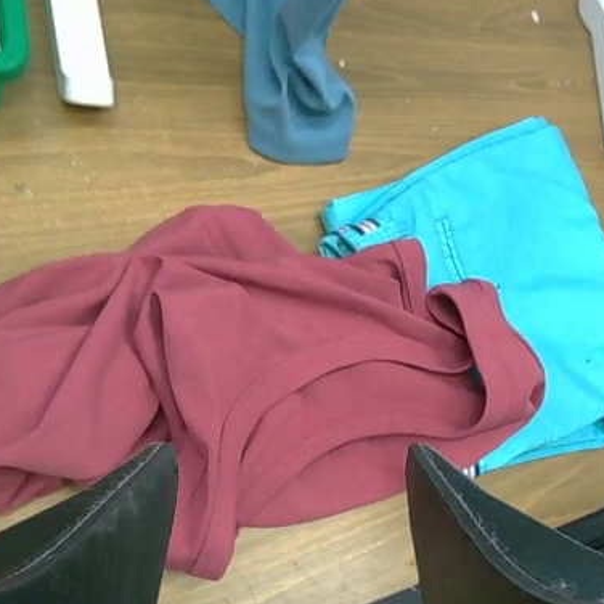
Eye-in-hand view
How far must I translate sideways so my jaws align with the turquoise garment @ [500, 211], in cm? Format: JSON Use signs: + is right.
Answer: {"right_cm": 15.6}
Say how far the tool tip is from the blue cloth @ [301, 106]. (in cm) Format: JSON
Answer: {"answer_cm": 36.5}
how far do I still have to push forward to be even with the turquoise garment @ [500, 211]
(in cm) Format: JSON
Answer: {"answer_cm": 35.3}
